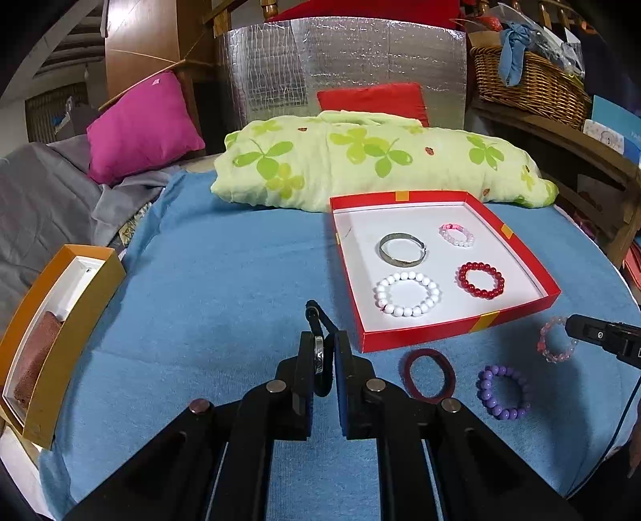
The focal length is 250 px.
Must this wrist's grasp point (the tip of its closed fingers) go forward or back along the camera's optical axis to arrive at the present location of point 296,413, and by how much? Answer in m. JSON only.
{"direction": "back", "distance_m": 0.058}

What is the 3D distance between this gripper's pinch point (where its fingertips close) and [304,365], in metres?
0.038

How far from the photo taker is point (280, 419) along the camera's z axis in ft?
0.234

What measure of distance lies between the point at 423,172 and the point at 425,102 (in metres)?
0.683

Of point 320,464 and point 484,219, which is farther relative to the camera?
point 484,219

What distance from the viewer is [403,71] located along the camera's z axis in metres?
0.689

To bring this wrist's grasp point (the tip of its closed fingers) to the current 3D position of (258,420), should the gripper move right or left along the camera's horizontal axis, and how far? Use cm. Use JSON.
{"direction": "left", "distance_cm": 1.8}

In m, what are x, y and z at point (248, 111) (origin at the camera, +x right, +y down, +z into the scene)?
(-0.300, -0.686, 0.831)

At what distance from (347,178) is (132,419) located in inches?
18.24

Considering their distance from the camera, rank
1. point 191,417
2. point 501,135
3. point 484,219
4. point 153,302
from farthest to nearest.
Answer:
point 501,135 > point 484,219 > point 153,302 > point 191,417

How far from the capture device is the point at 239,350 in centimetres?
22.5

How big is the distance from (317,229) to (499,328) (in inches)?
11.46

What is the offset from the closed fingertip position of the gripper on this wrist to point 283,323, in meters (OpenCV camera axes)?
(-0.038, 0.015, 0.116)

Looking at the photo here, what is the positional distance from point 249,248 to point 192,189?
0.938 feet

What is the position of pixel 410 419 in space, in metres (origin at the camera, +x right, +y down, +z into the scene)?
(0.027, 0.044, 0.062)

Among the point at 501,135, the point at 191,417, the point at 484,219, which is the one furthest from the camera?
the point at 501,135

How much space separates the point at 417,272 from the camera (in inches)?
10.88

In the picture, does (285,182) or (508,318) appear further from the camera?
(285,182)

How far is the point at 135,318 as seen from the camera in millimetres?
263

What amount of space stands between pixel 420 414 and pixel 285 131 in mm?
507

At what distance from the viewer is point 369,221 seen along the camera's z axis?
1.214 ft

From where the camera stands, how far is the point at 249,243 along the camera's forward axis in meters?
0.364

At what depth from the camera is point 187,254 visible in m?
0.365

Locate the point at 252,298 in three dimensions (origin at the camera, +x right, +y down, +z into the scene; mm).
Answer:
(-78, 27, 278)

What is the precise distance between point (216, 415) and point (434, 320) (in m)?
0.216

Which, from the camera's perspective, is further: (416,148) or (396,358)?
(416,148)

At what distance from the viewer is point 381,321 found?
233 mm
